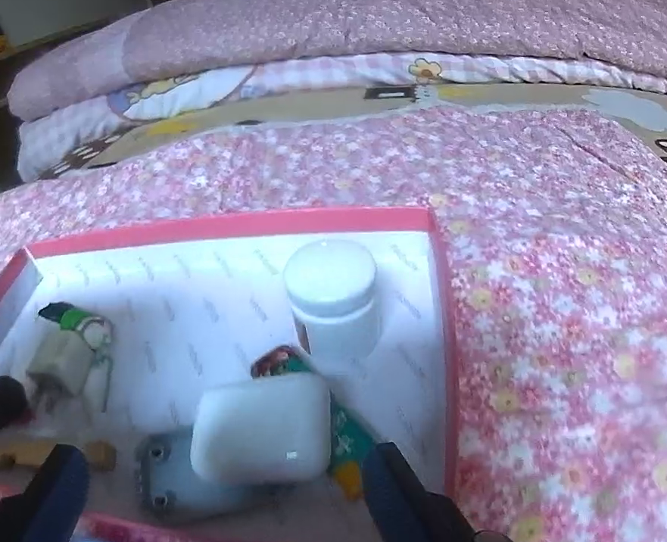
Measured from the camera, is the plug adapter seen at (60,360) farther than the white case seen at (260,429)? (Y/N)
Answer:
Y
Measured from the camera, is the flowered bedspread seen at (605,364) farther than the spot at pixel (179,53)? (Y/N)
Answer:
N
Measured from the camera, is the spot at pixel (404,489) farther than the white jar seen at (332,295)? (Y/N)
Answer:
N
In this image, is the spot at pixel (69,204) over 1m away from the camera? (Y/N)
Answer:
N
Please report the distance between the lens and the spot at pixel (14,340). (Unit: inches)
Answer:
The camera is 10.0in from the spot at pixel (14,340).
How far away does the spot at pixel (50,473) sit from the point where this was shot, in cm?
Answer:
The camera is 7.8cm from the spot at pixel (50,473).
